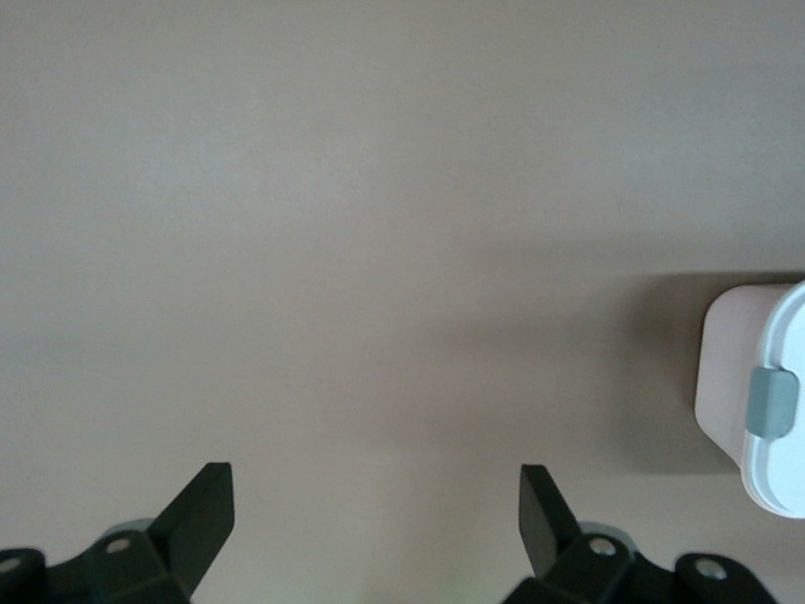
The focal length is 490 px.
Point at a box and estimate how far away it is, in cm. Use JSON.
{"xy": [774, 403], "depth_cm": 43.4}
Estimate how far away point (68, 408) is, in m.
0.600
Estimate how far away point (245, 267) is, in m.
0.565
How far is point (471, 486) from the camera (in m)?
0.619
